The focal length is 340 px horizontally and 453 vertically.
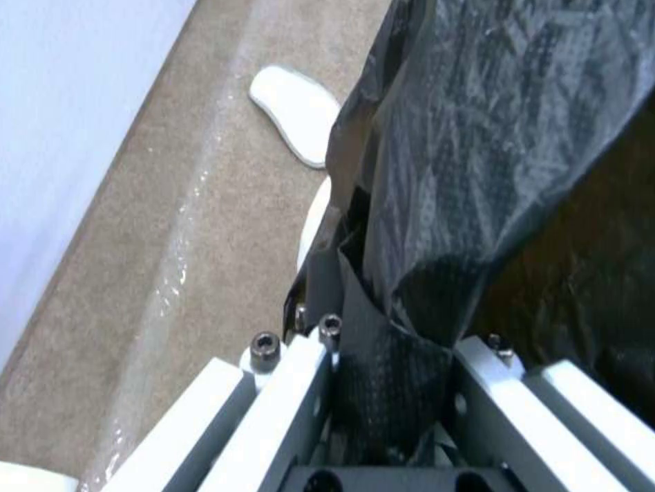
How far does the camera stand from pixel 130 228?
0.558 m

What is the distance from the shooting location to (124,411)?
0.432 meters

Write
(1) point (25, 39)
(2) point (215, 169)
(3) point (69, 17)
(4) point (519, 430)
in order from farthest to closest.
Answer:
(2) point (215, 169), (3) point (69, 17), (1) point (25, 39), (4) point (519, 430)

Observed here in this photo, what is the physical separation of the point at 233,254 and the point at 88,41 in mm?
341

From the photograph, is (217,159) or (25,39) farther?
(217,159)

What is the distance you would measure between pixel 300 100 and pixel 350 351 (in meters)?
0.617

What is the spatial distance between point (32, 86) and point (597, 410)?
1.996 feet

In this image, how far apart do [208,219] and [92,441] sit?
286 millimetres

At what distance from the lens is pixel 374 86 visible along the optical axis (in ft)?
0.400

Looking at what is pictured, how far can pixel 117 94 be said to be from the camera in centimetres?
60.1

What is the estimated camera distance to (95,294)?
1.643 feet

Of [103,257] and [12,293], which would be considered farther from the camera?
[103,257]

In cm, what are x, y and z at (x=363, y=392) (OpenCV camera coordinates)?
(0.9, 2.8, 8.4)

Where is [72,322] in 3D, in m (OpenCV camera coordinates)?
(-0.369, 0.083, 0.479)

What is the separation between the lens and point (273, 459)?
63 millimetres

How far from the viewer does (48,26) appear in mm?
455

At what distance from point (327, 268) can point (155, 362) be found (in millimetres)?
434

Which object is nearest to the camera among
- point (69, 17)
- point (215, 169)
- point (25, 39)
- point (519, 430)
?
point (519, 430)

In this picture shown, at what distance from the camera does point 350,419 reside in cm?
8.9

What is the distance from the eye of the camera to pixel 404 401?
8.1 cm

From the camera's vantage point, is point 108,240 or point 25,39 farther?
point 108,240

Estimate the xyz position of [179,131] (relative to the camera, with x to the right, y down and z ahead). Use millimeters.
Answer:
(-296, -173, 670)

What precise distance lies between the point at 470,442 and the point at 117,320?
531 mm
